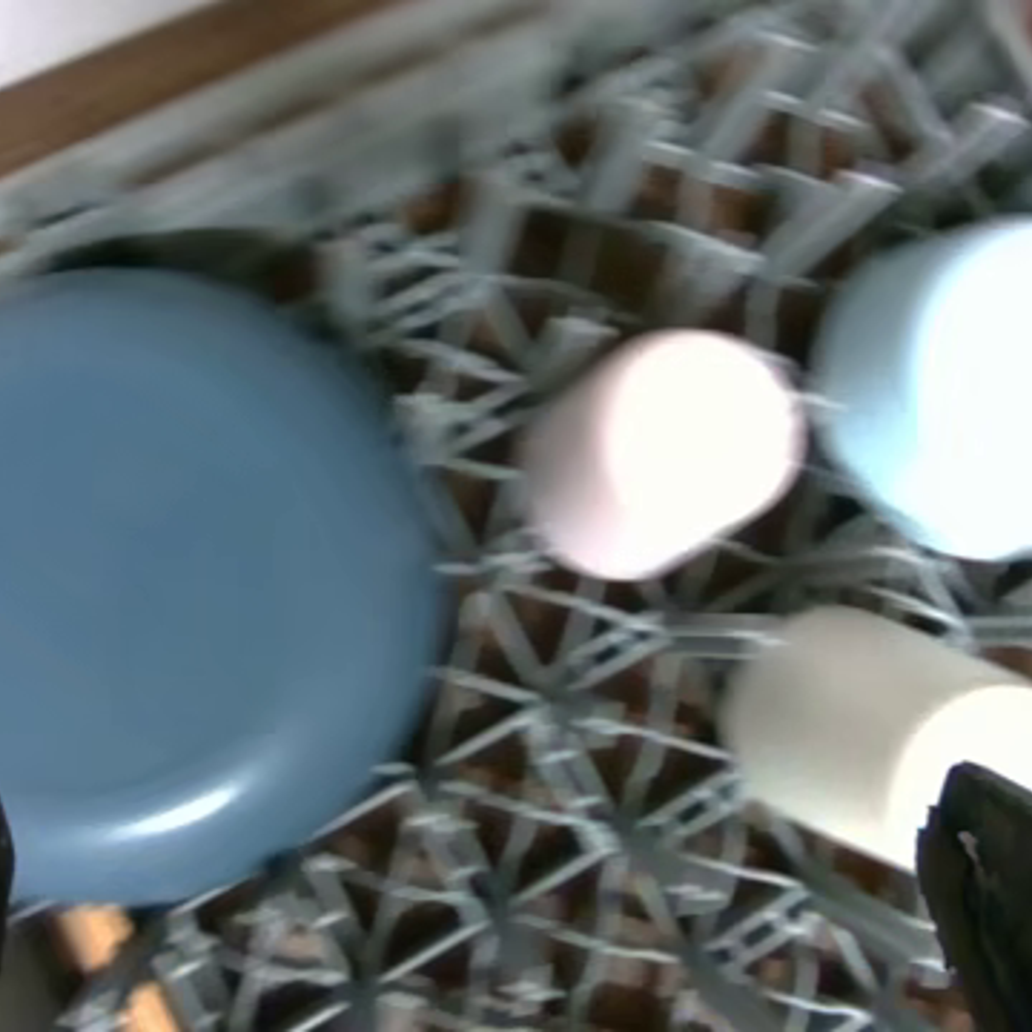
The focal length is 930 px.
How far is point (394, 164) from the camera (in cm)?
34.2
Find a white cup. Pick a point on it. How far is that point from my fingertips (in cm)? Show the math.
Where the fingertips would meet: pixel (448, 853), depth ≈ 9.5 cm
White cup: pixel (864, 706), depth ≈ 26.0 cm
Forward = object depth − fingertip depth = 26.0 − 9.5 = 16.5 cm
Right of the fingertips ≈ 11.6 cm
Down from the fingertips ≈ 2.0 cm
Distance = √(forward² + right² + down²) = √(16.5² + 11.6² + 2.0²) = 20.3 cm
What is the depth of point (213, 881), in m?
0.262
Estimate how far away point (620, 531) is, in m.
0.286
